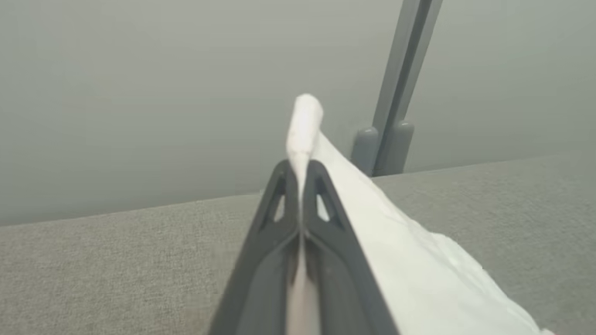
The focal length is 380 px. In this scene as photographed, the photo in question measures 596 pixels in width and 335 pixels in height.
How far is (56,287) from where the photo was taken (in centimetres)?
19.6

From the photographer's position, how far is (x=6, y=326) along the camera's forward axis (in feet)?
0.579

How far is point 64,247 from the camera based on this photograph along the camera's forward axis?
21.8cm

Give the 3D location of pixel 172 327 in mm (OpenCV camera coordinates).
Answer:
(-59, 76, 183)

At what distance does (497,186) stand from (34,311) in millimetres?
332

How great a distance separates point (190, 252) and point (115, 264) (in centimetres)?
4.0

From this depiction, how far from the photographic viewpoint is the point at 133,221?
24.1cm

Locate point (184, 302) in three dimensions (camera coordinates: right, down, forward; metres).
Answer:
(-0.057, 0.068, 0.194)

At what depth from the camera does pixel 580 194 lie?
1.058 ft

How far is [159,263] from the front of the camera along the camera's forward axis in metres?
0.214

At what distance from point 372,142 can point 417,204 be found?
171 mm

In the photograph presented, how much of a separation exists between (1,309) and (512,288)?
0.272 meters

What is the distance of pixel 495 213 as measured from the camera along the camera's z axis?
28.3cm

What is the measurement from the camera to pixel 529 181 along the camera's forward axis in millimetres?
332

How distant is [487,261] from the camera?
23.9cm

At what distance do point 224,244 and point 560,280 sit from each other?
0.209m

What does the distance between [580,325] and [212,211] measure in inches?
8.98

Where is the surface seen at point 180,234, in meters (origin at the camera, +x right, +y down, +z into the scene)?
(-0.071, 0.041, 0.234)
